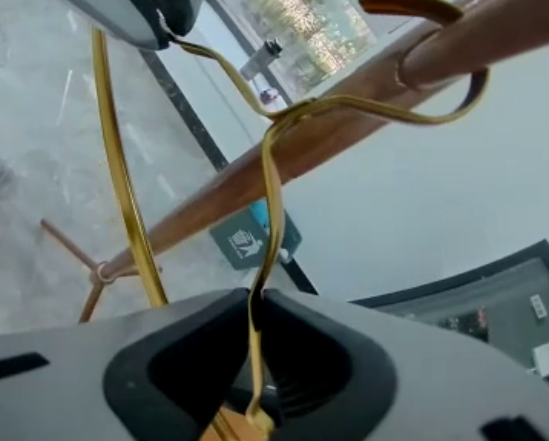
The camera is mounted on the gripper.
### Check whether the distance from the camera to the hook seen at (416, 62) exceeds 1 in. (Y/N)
Y

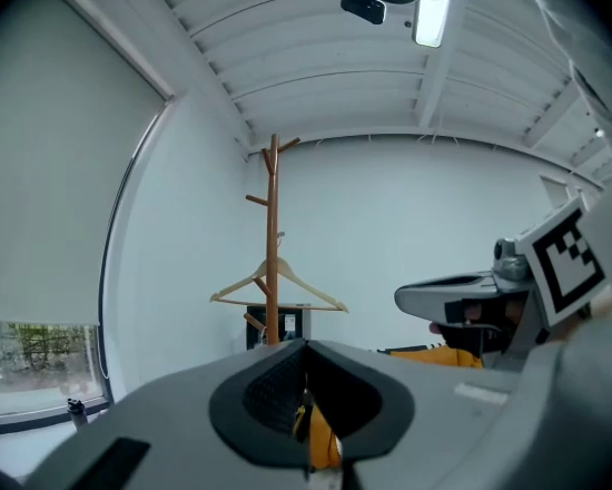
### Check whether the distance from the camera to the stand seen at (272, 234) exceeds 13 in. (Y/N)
Y

